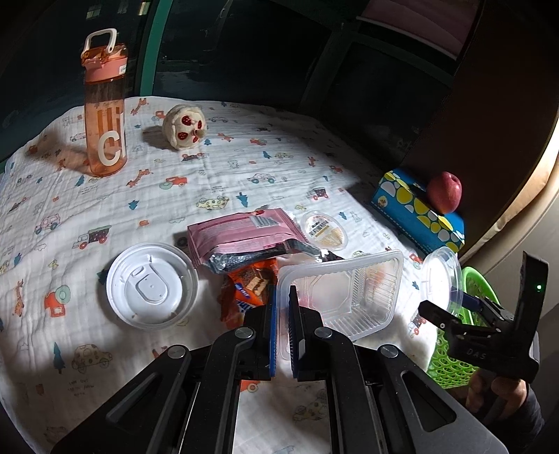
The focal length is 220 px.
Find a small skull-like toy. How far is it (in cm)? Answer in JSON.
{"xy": [185, 122], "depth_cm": 31.5}
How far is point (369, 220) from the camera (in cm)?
39.6
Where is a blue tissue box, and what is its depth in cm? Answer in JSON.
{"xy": [432, 231], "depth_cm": 35.0}
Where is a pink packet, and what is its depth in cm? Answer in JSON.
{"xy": [231, 241], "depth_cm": 21.3}
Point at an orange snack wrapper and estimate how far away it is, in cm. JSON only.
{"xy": [245, 286], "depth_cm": 19.0}
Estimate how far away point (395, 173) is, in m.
0.408
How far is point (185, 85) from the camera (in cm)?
43.4
